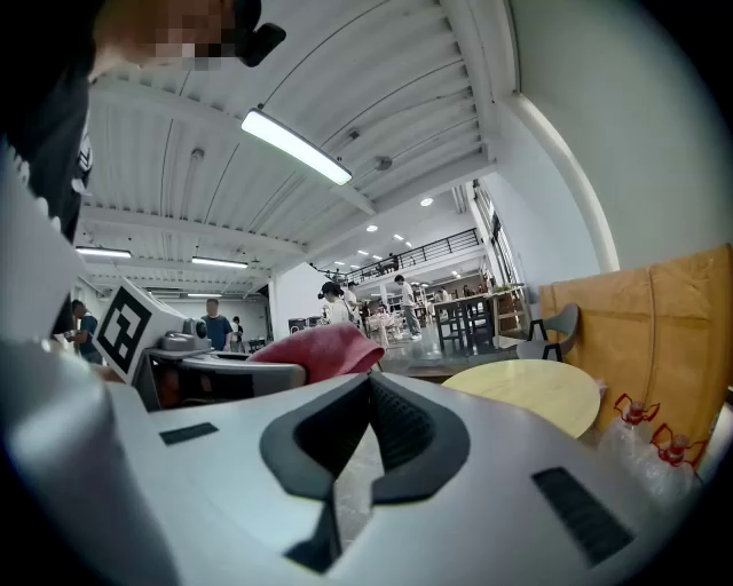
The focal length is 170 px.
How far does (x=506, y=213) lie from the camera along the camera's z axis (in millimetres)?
2158

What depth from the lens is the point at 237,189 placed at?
1757 millimetres

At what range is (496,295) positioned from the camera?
77.32 inches

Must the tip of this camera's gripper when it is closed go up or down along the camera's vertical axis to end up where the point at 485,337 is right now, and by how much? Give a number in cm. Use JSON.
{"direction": "down", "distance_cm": 75.4}

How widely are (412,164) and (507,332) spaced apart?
316.4cm

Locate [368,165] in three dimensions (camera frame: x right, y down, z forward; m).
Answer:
(-0.008, -1.557, 1.941)

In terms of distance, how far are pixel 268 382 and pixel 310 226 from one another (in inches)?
133.49

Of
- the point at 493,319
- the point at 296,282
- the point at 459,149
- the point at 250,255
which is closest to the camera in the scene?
the point at 459,149

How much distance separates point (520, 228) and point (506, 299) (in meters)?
1.394

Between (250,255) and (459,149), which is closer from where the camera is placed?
(459,149)

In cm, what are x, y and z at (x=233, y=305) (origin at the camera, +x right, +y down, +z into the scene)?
(-410.0, 56.5, 439.0)

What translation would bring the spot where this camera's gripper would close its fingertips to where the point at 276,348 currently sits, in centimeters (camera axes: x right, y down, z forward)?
(-8.1, 0.7, 4.1)

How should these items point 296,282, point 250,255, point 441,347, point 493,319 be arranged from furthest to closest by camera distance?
point 296,282, point 250,255, point 441,347, point 493,319

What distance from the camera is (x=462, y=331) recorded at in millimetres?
2477

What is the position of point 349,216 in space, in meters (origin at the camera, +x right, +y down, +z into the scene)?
(-0.348, -1.282, 3.025)

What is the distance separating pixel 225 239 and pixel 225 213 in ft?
1.673

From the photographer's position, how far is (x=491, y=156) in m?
1.614

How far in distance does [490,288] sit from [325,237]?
121.17 inches

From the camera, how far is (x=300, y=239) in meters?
3.542

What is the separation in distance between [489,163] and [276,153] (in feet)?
8.735

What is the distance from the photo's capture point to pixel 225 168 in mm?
1388

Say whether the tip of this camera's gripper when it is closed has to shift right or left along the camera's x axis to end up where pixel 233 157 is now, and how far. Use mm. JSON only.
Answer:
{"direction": "left", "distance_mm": 1470}

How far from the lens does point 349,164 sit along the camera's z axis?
6.114 feet

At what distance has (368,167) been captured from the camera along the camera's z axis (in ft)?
6.511

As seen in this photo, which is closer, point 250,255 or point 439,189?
point 439,189

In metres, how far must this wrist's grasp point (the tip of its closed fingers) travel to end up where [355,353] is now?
0.079

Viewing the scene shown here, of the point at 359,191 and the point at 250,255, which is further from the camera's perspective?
the point at 250,255
